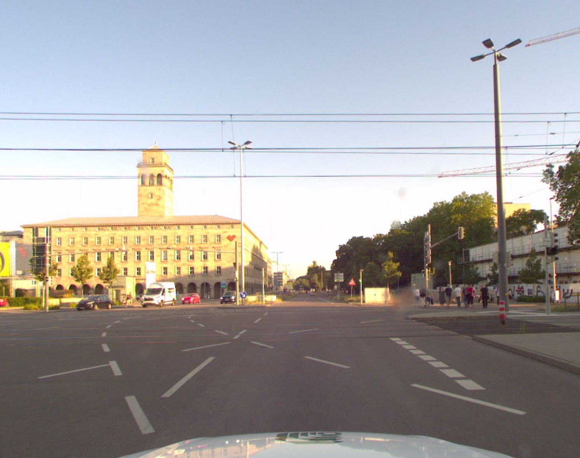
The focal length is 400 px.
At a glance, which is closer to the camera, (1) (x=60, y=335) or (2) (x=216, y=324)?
(1) (x=60, y=335)

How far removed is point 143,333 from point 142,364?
6.34 metres

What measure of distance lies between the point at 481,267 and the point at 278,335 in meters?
64.6

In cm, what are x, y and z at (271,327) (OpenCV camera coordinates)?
(-69, 371, 1507)

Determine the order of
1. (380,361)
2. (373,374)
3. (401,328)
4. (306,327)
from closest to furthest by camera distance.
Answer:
(373,374), (380,361), (401,328), (306,327)

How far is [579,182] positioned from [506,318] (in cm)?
4926

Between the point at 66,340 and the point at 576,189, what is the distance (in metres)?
63.8

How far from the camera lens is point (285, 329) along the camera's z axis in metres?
14.0

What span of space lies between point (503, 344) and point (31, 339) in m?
13.2

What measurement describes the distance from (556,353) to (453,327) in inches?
240

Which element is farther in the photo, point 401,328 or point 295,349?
point 401,328

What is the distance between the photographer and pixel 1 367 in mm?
7847

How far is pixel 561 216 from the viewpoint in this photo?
2200 inches

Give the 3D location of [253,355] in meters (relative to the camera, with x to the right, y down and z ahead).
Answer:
(-0.79, 2.72, 8.49)

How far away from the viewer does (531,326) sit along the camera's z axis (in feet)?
42.5

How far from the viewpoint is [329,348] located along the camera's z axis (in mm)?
9179

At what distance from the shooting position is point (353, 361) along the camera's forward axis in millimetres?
7446

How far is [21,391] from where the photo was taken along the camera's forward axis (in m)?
5.88

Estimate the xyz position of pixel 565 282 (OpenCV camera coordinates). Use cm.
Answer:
(3264, 631, 4637)

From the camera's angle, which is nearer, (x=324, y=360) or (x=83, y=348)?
(x=324, y=360)

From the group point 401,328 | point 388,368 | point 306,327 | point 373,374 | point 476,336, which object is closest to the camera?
point 373,374

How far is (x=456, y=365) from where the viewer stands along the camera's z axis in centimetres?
683

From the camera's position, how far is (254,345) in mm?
9975
